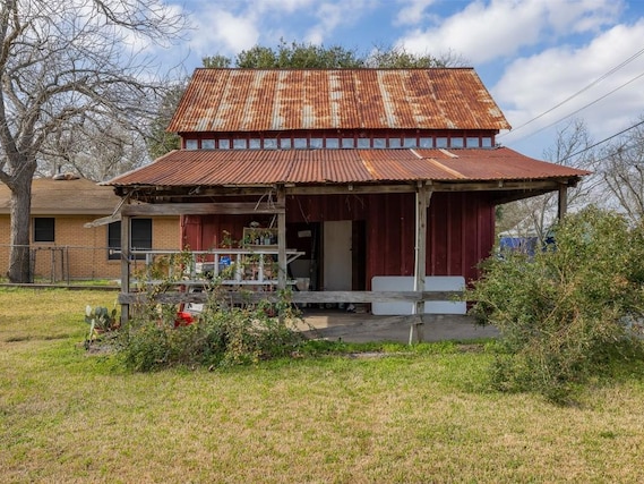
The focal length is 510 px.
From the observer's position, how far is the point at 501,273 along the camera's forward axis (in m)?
6.79

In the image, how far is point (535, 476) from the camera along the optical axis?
3742 mm

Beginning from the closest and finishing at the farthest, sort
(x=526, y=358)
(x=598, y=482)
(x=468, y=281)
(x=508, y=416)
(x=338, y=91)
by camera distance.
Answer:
1. (x=598, y=482)
2. (x=508, y=416)
3. (x=526, y=358)
4. (x=468, y=281)
5. (x=338, y=91)

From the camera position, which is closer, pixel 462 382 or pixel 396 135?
pixel 462 382

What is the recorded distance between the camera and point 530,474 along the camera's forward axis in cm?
377

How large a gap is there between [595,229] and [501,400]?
2715 millimetres

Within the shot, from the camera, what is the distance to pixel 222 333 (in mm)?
6929

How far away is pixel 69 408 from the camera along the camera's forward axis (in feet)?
16.9

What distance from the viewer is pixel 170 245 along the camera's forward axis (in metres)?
17.7

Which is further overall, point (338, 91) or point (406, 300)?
point (338, 91)

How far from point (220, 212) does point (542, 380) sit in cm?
504

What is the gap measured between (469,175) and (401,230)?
2.58m

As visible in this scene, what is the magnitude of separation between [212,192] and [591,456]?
241 inches

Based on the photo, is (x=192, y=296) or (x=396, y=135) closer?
(x=192, y=296)

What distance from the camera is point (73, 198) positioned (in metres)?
17.9

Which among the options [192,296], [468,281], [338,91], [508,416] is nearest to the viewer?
[508,416]

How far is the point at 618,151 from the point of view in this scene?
29.4 metres

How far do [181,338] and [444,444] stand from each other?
384 cm

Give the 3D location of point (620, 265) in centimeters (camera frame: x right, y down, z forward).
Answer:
(355, 28, 598)

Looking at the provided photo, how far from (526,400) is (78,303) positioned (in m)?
11.0

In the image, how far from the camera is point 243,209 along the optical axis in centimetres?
778

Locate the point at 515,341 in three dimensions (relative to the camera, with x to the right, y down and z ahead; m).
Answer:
(2.36, 1.21, 6.13)

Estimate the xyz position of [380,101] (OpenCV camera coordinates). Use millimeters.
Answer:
(1422, -3389, 12184)
